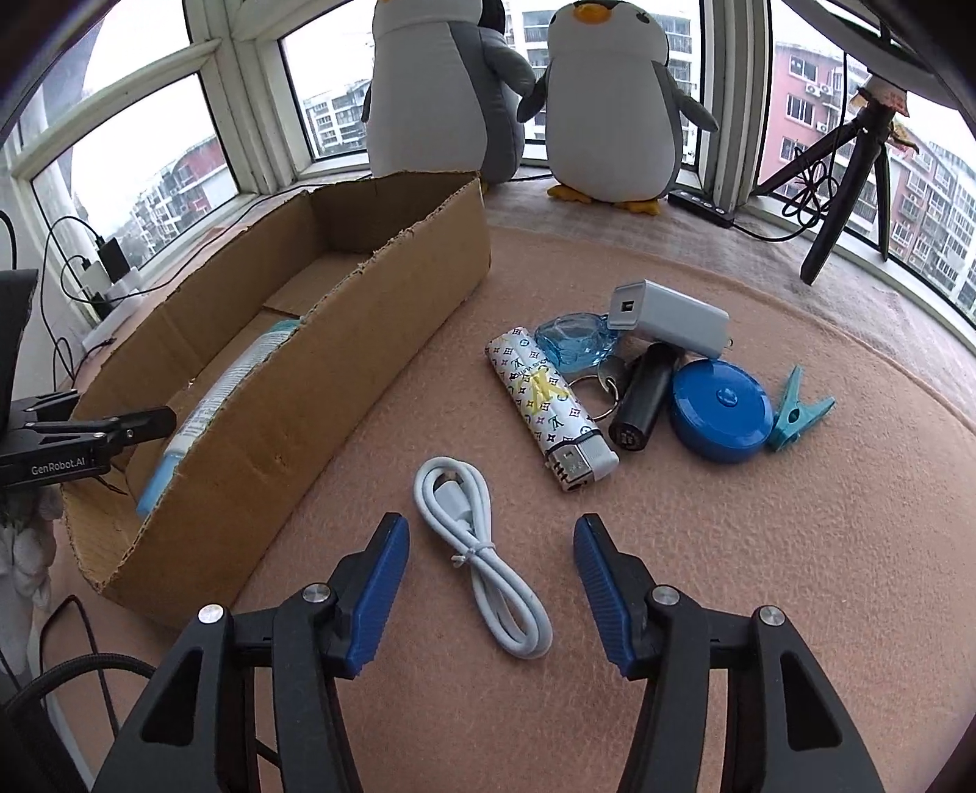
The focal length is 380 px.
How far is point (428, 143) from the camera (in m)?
0.287
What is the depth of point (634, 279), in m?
0.212
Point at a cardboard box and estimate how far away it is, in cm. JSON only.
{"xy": [374, 263], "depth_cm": 12.8}
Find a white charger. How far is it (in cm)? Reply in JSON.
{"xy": [656, 312], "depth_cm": 13.8}
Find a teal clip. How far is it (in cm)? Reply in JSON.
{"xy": [794, 416], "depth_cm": 13.2}
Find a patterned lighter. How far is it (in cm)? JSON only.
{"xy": [571, 441], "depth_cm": 13.8}
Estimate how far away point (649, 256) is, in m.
0.226
